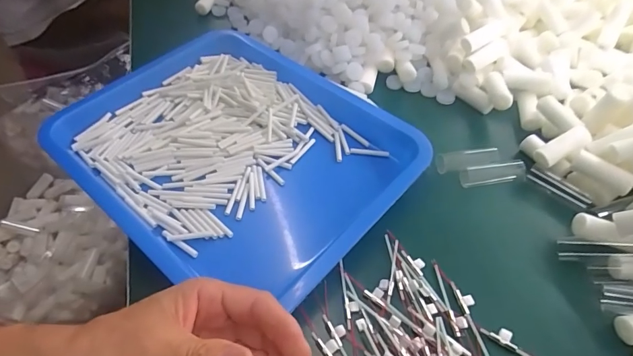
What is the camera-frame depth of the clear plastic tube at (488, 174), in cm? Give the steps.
Edges: (459, 178), (525, 168)
Real size parallel to the image plane ≈ 6.6 cm
Apparent size = sqrt((525 - 459)^2 + (178 - 168)^2) = 67 px
Focal length ≈ 400 px
Depth = focal length * real size / apparent size = 400 * 6.6 / 67 = 39.4 cm
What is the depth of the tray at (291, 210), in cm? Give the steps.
Edges: (81, 98), (299, 305)
Real size parallel to the image plane ≈ 30.6 cm
Apparent size = sqrt((299 - 81)^2 + (305 - 98)^2) = 301 px
Depth = focal length * real size / apparent size = 400 * 30.6 / 301 = 40.7 cm
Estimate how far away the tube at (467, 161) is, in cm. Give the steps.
Edges: (436, 164), (498, 154)
Real size parallel to the image plane ≈ 6.3 cm
Apparent size = sqrt((498 - 436)^2 + (164 - 154)^2) = 63 px
Depth = focal length * real size / apparent size = 400 * 6.3 / 63 = 40.0 cm
